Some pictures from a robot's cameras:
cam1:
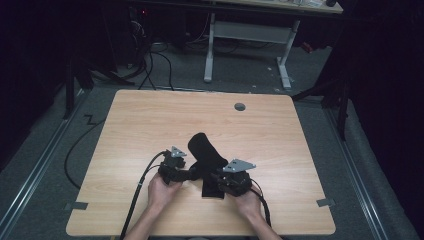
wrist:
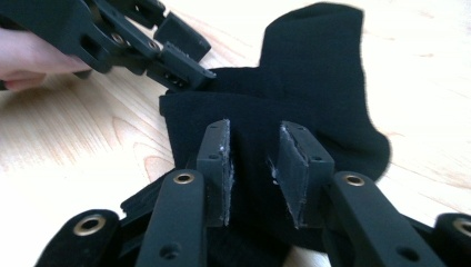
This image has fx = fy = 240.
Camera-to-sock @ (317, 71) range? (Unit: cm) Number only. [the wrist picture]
18.7
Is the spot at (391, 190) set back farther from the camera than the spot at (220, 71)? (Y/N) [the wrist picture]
N
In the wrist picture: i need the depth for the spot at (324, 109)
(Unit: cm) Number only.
16.9
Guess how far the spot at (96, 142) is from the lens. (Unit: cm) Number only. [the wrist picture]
16.5
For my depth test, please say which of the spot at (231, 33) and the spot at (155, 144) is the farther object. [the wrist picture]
spot at (231, 33)
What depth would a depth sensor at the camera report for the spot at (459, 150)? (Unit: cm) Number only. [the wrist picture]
15.1
